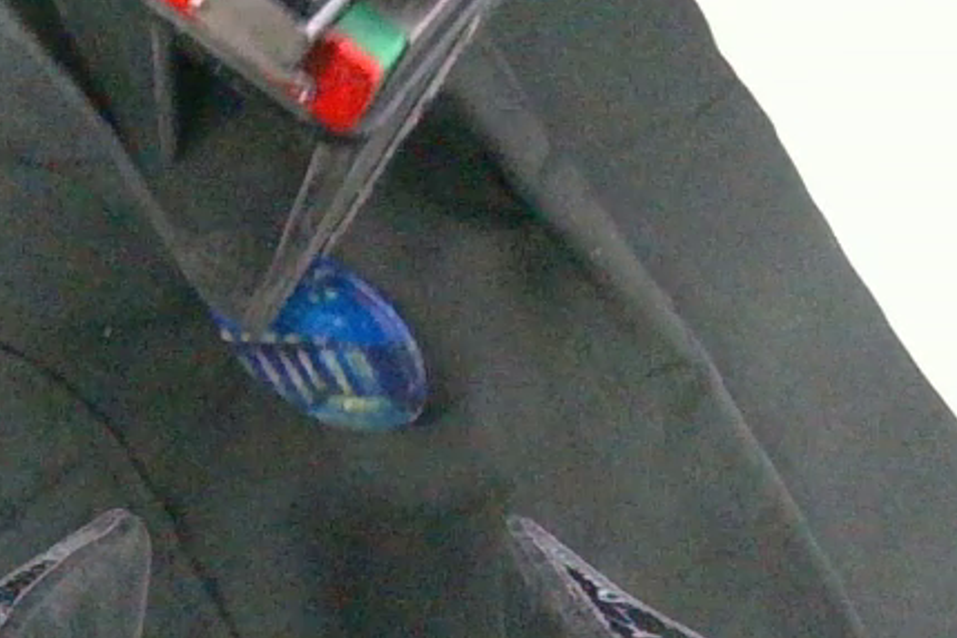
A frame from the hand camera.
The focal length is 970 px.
* **fingertips → the blue brooch at [331, 351]:** 4 cm
